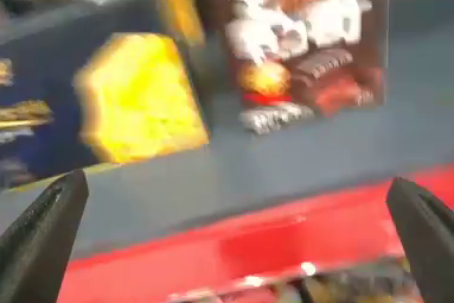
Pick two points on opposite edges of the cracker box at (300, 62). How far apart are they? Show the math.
True size: about 9.2 cm
Opposite edges: (231, 62), (384, 62)
Size in the image = 384 - 231 = 153 px
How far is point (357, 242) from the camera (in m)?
0.216
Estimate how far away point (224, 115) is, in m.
0.287
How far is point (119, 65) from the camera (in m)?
0.226
